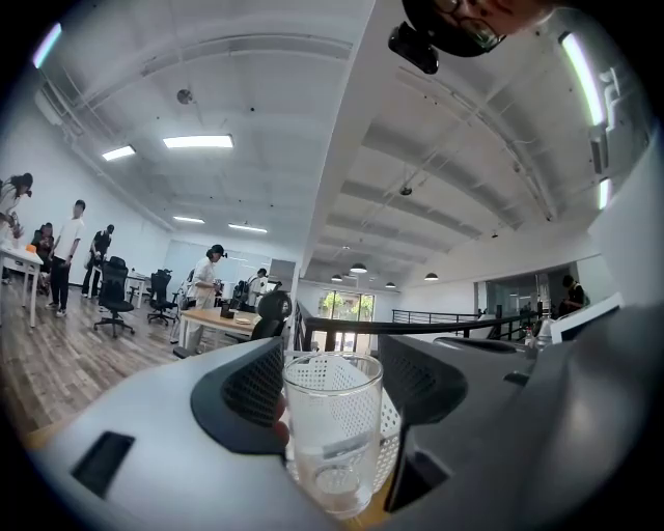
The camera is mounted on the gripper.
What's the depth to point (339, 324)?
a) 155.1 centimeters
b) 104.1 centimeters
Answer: b) 104.1 centimeters
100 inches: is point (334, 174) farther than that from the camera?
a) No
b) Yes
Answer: a) No
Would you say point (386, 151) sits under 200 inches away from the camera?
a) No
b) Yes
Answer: b) Yes
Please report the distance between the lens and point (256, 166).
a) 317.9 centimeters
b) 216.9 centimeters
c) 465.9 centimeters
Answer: a) 317.9 centimeters
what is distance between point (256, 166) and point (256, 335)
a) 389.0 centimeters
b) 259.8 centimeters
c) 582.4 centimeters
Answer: a) 389.0 centimeters
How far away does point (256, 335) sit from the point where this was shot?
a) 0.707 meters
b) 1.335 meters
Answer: a) 0.707 meters
